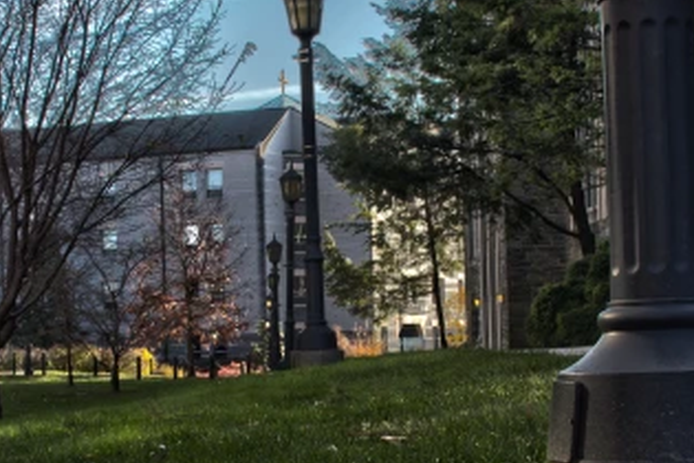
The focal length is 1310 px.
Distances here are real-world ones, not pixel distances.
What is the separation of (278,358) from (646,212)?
79.3ft

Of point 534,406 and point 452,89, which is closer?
point 534,406

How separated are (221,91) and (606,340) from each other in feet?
38.0

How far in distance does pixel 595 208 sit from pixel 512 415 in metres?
29.5

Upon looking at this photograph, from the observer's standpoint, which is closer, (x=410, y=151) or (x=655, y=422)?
(x=655, y=422)

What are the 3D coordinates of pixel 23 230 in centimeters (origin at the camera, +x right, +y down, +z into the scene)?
(-374, -1, 1525)

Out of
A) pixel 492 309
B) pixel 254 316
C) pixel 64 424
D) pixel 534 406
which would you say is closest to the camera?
pixel 534 406

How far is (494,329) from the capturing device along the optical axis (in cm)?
4011

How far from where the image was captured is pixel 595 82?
20.7 metres

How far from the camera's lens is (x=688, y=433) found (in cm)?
409

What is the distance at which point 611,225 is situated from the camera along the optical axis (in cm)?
440

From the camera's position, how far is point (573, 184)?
26749mm

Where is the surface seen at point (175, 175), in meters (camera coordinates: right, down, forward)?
(-2.45, -0.80, 18.83)

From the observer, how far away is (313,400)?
10.6 metres

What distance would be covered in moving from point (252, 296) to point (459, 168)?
36.9 metres

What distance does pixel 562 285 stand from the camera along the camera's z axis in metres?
24.9

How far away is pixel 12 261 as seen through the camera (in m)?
15.5

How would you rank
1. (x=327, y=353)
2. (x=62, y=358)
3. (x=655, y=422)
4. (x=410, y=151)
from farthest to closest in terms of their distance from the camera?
1. (x=62, y=358)
2. (x=410, y=151)
3. (x=327, y=353)
4. (x=655, y=422)

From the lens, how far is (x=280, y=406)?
10.1 metres

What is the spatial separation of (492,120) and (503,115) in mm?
411

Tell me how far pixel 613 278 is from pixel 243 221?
68705 mm

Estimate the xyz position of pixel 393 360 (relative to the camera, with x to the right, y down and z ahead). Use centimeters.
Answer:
(60, 168, 1697)

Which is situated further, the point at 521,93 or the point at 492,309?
the point at 492,309
